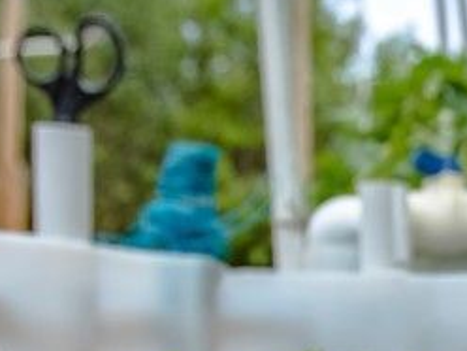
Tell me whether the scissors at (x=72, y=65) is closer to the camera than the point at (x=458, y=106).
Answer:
Yep
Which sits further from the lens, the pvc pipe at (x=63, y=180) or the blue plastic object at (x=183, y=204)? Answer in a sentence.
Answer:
Of the pair the blue plastic object at (x=183, y=204) and the pvc pipe at (x=63, y=180), the one farther out is the blue plastic object.
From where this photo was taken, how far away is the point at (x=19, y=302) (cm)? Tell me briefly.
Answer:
The depth of the point at (x=19, y=302) is 130cm.
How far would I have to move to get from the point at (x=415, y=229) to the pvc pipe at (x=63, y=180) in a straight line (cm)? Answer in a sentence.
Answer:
The Euclidean distance from the point at (x=415, y=229) to the pvc pipe at (x=63, y=180) measures 38cm.
